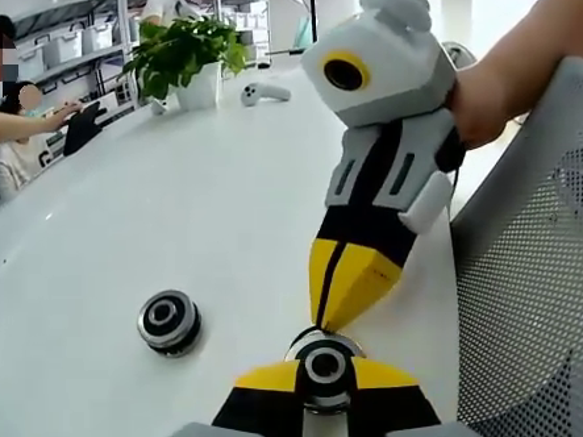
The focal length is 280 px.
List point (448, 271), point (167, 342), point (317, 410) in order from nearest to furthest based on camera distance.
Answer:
1. point (317, 410)
2. point (167, 342)
3. point (448, 271)

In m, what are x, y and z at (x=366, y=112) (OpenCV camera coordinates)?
(0.044, -0.065, 0.157)

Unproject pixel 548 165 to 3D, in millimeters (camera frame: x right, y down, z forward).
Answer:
(179, -43, 134)

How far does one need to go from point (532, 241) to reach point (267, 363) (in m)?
0.19

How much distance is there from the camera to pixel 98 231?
0.944ft

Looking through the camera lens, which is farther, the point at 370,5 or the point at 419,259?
the point at 419,259

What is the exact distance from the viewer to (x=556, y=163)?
126 millimetres

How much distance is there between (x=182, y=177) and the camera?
1.180 feet

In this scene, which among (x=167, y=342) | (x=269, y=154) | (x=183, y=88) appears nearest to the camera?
(x=167, y=342)

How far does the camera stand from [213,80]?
70.2 cm

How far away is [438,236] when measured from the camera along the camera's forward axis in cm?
20.8

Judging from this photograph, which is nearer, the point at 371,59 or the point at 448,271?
the point at 371,59

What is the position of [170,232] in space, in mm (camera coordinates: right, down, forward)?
(-120, 12, 258)

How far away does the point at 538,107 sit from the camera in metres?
0.14

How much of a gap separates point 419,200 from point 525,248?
10.5 cm

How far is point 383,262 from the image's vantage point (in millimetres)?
125

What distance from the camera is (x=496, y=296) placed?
5.82 inches

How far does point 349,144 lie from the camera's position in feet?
0.60

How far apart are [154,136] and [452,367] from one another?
27.04 inches

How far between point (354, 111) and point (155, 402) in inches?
8.40

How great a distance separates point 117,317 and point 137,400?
75mm

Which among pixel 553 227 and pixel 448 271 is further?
pixel 448 271

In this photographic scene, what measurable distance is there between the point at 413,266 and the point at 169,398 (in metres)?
0.19
